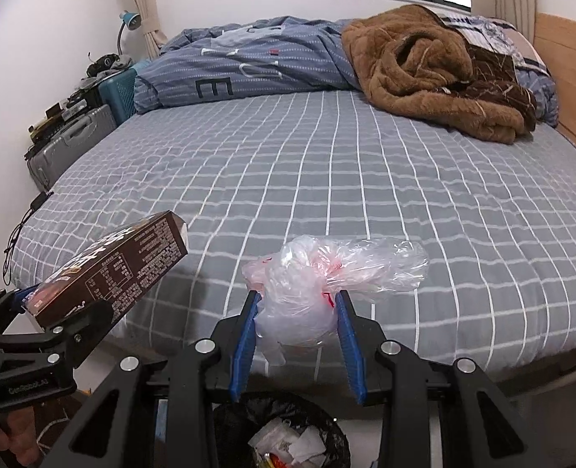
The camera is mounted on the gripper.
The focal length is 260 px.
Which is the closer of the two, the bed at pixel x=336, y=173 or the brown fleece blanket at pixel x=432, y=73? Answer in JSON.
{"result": "bed"}
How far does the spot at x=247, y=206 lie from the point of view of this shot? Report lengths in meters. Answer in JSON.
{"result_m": 0.371}
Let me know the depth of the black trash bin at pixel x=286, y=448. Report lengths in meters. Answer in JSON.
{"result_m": 0.435}
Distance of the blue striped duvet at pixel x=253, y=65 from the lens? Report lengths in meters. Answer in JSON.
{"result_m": 0.781}
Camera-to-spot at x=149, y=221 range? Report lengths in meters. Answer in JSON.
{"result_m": 0.192}
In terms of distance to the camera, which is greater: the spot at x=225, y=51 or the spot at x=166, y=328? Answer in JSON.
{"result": "spot at x=225, y=51"}
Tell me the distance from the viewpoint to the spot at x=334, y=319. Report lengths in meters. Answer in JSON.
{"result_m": 0.111}
